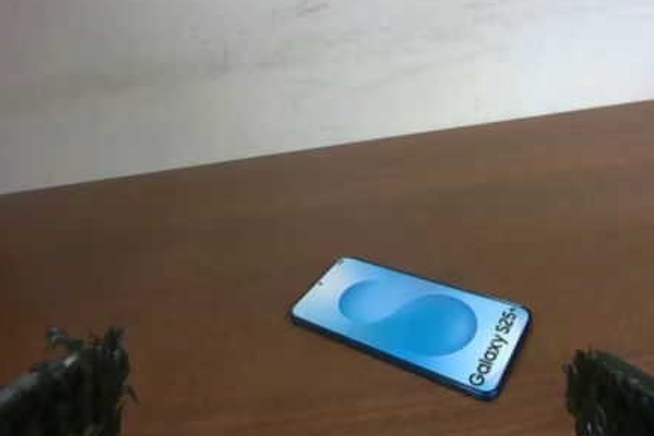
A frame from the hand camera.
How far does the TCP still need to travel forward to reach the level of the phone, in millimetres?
Approx. 177 millimeters.

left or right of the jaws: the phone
Easy: right.

